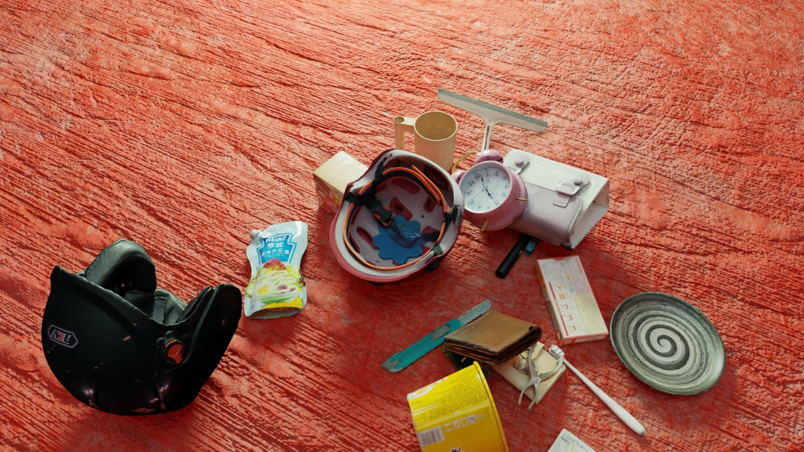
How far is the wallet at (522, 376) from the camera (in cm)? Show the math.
Endpoints: (492, 365), (535, 403)
Physical size ≈ 9.1 cm
Size in pixels = √((535 - 492)² + (403 - 365)²) = 57 px
Focal length ≈ 580 px
Distance from the camera = focal length · physical size / size in pixels = 580 · 9.1 / 57 = 92.6 cm
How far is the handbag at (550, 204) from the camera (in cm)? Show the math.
Endpoints: (503, 163), (609, 198)
Physical size ≈ 20.0 cm
Size in pixels = √((609 - 503)² + (198 - 163)²) = 112 px
Distance from the camera = focal length · physical size / size in pixels = 580 · 20.0 / 112 = 103.6 cm
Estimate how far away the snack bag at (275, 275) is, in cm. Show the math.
Endpoints: (277, 223), (275, 318)
Physical size ≈ 16.5 cm
Size in pixels = √((277 - 275)² + (318 - 223)²) = 95 px
Distance from the camera = focal length · physical size / size in pixels = 580 · 16.5 / 95 = 100.7 cm
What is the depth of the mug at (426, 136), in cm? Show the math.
Endpoints: (395, 140), (456, 140)
Physical size ≈ 12.0 cm
Size in pixels = 456 - 395 = 61 px
Distance from the camera = focal length · physical size / size in pixels = 580 · 12.0 / 61 = 114.1 cm
